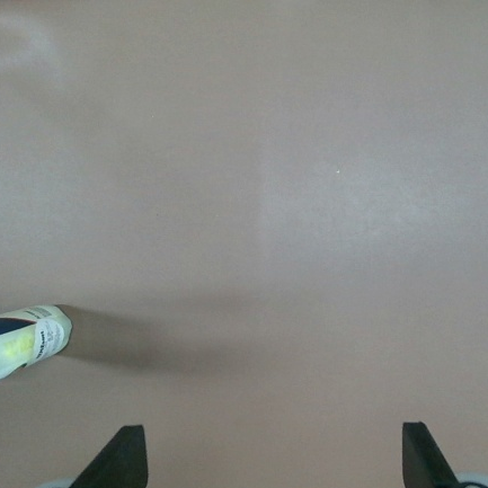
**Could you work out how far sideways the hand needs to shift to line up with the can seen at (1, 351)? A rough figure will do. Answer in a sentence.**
It's 319 mm left.

